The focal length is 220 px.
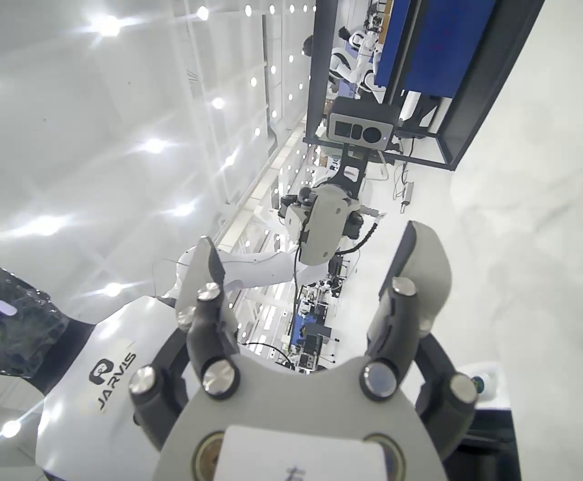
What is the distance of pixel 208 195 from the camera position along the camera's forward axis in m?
5.275

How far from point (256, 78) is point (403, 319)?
21.872 feet

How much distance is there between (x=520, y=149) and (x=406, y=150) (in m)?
2.644

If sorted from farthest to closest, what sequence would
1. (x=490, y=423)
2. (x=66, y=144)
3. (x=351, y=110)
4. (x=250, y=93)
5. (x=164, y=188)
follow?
(x=250, y=93)
(x=164, y=188)
(x=66, y=144)
(x=490, y=423)
(x=351, y=110)

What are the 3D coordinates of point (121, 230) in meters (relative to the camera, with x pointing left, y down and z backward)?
(3.186, -0.009, -3.769)

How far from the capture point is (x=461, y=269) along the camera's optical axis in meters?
1.209

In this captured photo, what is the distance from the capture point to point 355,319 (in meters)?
3.446

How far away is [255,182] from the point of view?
614.8 centimetres

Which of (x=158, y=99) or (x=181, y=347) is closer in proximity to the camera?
(x=181, y=347)

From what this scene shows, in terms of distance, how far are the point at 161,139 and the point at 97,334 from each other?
14.913 feet

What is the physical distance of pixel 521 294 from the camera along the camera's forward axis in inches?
8.95

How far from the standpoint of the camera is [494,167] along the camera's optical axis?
315 millimetres

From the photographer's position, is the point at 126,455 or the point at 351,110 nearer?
the point at 351,110

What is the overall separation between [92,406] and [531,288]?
54.0cm

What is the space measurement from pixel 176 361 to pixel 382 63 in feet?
5.356

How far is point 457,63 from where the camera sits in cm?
99.2

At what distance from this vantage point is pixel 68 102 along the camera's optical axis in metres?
2.593

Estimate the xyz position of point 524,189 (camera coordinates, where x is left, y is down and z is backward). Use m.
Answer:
(-0.273, -0.050, -0.252)

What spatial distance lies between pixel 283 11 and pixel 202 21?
2.751m

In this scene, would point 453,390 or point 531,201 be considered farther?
point 531,201

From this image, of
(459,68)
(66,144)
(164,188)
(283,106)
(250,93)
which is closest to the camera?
(459,68)

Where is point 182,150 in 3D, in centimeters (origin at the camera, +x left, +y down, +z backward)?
(233.0, -162.1, -430.0)

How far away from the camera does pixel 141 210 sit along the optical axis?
13.031 feet
